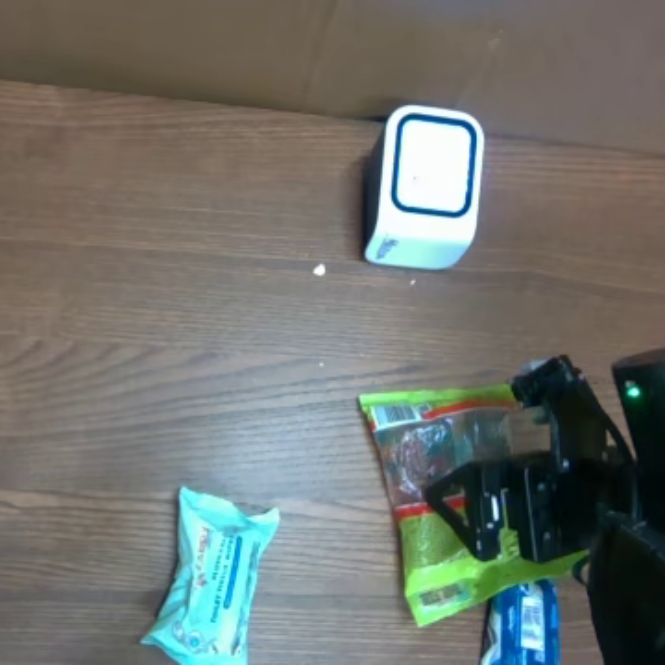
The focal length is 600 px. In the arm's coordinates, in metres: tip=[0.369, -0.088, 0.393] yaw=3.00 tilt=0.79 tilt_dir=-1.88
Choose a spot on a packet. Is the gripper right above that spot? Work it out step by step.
Packet: pixel (198, 634)
Where the gripper would land: (181, 534)
Offset right in the image: about 0.016 m
Offset up in the image: about -0.067 m
Image right, in the arm's axes = (cos(yaw), sin(yaw)) = (cos(3.00), sin(3.00)) = (-0.990, 0.141)
Image up, in the arm's axes = (-sin(yaw), cos(yaw)) = (-0.141, -0.990)
Move = offset right * image right + offset up * image up = 0.016 * (-0.990, 0.141) + (-0.067) * (-0.141, -0.990) = (-0.006, 0.069) m
Target = tip + move = (0.369, -0.088) + (-0.006, 0.069) = (0.363, -0.019) m
Distance to move = sqrt((-0.006)^2 + 0.069^2) = 0.069 m
Lined up (within 0.02 m)? 0.069 >= 0.02, so no
